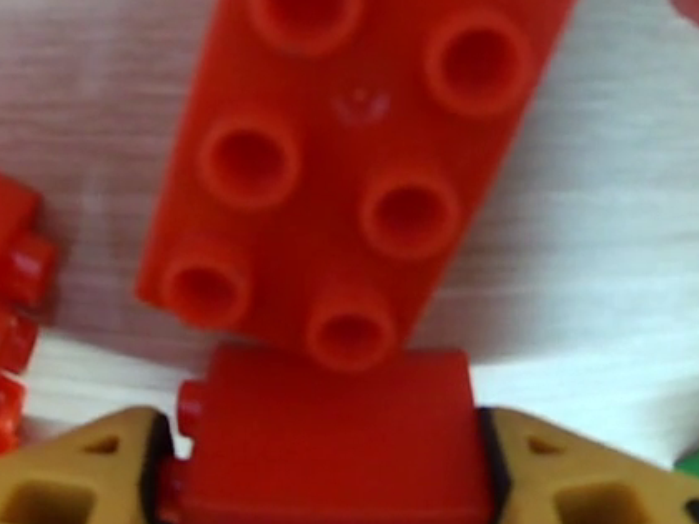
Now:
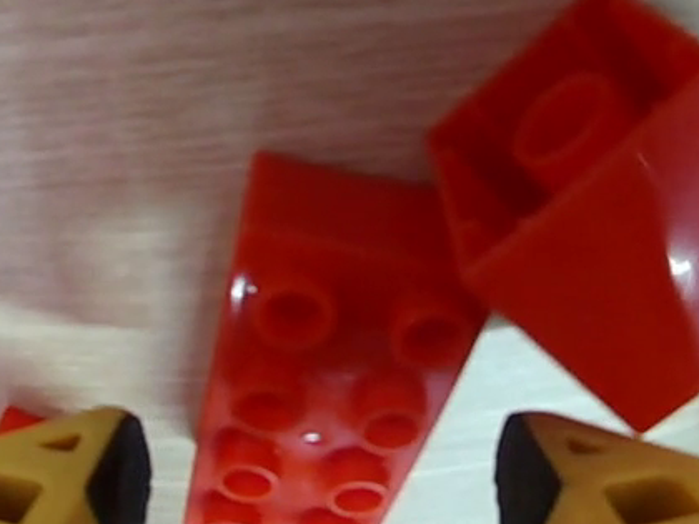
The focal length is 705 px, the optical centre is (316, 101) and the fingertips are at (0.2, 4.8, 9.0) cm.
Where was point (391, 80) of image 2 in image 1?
out of view
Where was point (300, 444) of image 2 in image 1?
[337, 105]
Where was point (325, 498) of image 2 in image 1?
[360, 211]
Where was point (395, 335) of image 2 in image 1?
out of view
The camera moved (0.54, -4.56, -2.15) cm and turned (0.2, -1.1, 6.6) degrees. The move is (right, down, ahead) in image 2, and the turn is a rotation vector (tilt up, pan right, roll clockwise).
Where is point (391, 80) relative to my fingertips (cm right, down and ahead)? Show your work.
Same point in image 1: out of view, so can't triangulate
Estimated depth: about 8.8 cm
Right of the camera = (x - centre x) * depth / focal length = (391 - 316) * 8.8 / 705 = 0.9 cm
Down from the camera = (y - centre y) * depth / focal length = (80 - 101) * 8.8 / 705 = -0.3 cm
From the fingertips = (right, down, depth) - fingertips = (0.9, -0.3, 8.8) - (0.2, 4.8, 9.0) = (0.7, -5.1, -0.2) cm
Would closing now pinch that exact spot? no
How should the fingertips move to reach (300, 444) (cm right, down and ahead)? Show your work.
Same point in image 1: (337, 105)
Lens distortion: too large to triangulate
Estimated depth: about 8.6 cm
Right of the camera: about -0.2 cm
Down from the camera: about 4.6 cm
From the fingertips = (right, down, depth) - fingertips = (-0.2, 4.6, 8.6) - (0.2, 4.8, 9.0) = (-0.4, -0.2, -0.4) cm
Would closing now pinch that exact spot? yes
